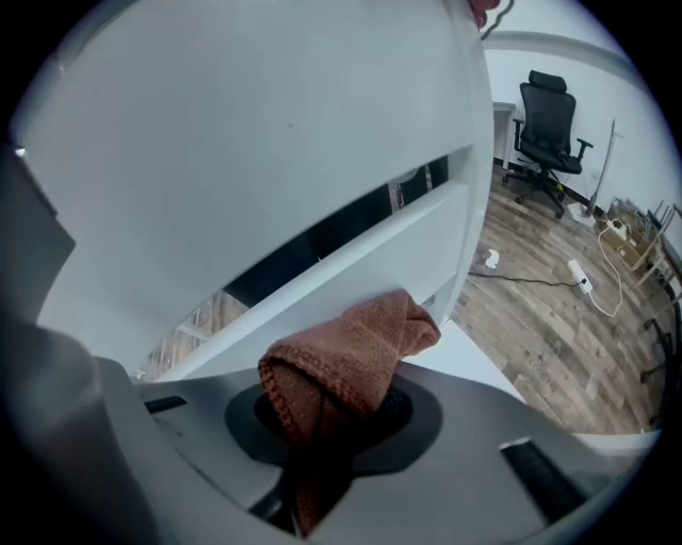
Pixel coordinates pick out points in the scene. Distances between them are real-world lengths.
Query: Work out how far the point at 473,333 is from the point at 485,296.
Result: Around 21.1 cm, point to point.
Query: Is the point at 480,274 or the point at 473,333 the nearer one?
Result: The point at 473,333, it seems.
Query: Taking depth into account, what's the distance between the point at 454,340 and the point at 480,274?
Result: About 70.6 cm, straight-line.
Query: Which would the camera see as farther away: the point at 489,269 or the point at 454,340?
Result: Looks like the point at 489,269.
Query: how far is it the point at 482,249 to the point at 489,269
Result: My estimate is 14.8 cm.
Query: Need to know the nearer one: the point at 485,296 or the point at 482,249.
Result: Going with the point at 485,296.
